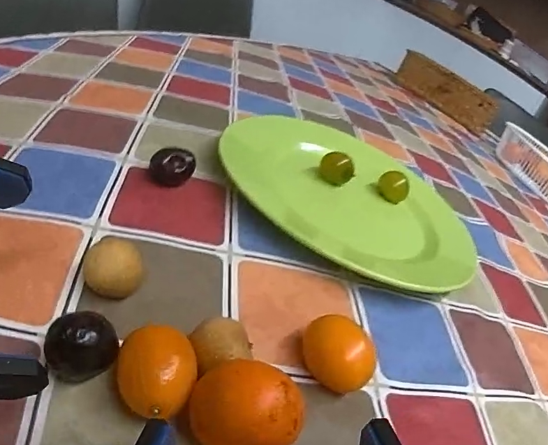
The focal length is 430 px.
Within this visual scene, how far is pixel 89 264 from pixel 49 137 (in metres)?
0.15

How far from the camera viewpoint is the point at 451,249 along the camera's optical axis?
32.2 centimetres

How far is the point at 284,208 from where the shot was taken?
0.907 ft

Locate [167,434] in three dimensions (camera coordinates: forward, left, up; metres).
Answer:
(0.106, 0.030, -0.058)

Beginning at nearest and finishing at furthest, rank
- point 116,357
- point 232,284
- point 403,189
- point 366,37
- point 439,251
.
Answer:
point 116,357 < point 232,284 < point 439,251 < point 403,189 < point 366,37

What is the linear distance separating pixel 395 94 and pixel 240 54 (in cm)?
37.9

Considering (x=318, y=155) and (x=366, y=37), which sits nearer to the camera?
(x=318, y=155)

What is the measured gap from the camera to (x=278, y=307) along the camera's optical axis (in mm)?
219

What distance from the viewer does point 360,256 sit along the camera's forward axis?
26.6 cm

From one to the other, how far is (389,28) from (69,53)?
188.7cm

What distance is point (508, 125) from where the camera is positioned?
82.0 cm

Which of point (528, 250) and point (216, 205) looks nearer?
point (216, 205)

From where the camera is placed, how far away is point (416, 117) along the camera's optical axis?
0.76m

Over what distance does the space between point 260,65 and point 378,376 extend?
53.0 cm

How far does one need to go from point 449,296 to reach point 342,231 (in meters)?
0.09

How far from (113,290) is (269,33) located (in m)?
1.52

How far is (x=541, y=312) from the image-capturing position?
0.34 meters

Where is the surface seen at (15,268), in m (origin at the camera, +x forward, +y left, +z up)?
(0.177, 0.122, -0.016)

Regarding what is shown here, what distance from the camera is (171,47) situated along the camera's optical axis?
565 mm

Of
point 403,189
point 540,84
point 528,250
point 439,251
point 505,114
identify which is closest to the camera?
point 439,251

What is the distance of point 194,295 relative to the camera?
20.6 cm

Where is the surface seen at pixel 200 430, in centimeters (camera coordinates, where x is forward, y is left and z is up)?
(13.3, 2.5, -7.0)

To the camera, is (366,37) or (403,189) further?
(366,37)
